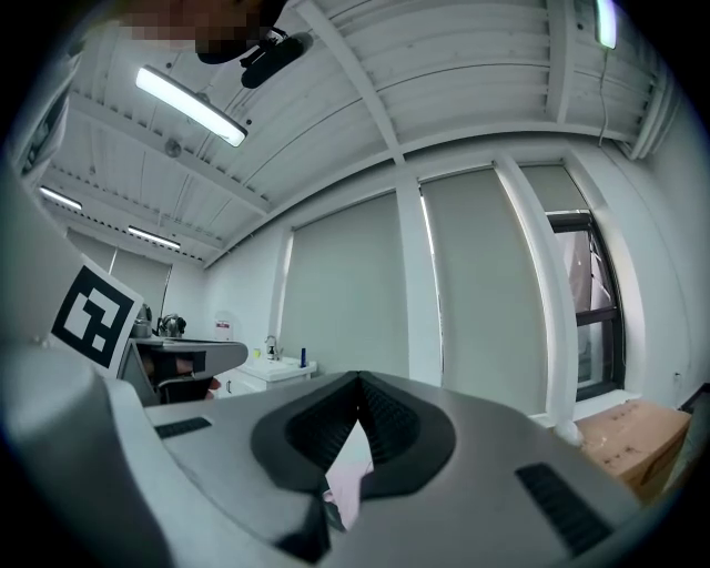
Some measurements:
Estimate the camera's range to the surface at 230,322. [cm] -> Somewhere near 226.9 cm.
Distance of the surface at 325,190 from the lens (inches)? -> Roughly 77.5 in.
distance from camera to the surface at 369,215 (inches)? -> I'd estimate 68.1 in.
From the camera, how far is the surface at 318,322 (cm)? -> 169.1 cm, roughly.
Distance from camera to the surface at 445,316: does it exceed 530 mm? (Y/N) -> Y.
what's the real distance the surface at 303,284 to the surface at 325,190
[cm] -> roughly 124.0 cm
